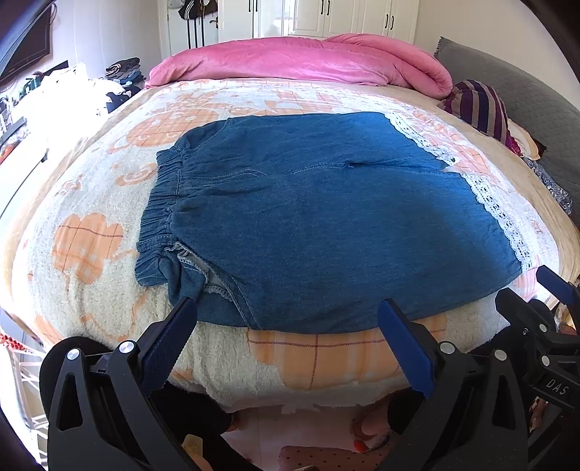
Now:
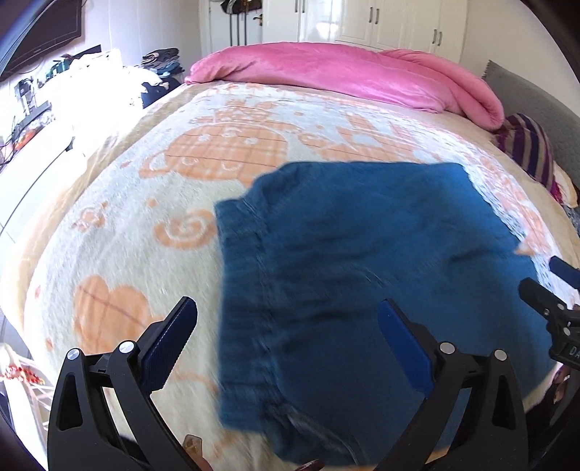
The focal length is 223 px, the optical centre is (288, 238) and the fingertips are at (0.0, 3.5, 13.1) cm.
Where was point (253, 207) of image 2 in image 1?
[180, 147]
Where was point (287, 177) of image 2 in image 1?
[207, 129]
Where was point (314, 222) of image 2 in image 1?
[219, 147]
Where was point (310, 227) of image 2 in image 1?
[216, 150]
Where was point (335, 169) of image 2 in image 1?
[243, 119]
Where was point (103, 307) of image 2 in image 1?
[74, 230]
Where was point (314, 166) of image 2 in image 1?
[228, 120]
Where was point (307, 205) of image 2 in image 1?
[217, 140]
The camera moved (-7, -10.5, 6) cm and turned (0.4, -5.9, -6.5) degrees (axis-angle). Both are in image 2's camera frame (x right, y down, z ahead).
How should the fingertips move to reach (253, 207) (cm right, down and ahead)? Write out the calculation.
Match in image 1: (180, 147)
Lens distortion: too large to triangulate
Depth ~ 21.3 cm
Right of the camera ~ -3.4 cm
Down from the camera ~ -3.1 cm
From the fingertips = (right, down, depth) - fingertips = (-3.4, -3.1, 21.3) - (0.0, 3.5, 13.1) = (-3.4, -6.6, 8.2) cm
Would the fingertips close on that exact spot? no
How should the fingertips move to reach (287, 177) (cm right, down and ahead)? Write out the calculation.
Match in image 1: (207, 129)
Lens distortion: too large to triangulate
Depth ~ 24.3 cm
Right of the camera ~ -0.1 cm
Down from the camera ~ -6.9 cm
From the fingertips = (right, down, depth) - fingertips = (-0.1, -6.9, 24.3) - (0.0, 3.5, 13.1) = (-0.1, -10.4, 11.2) cm
Would the fingertips close on that exact spot? no
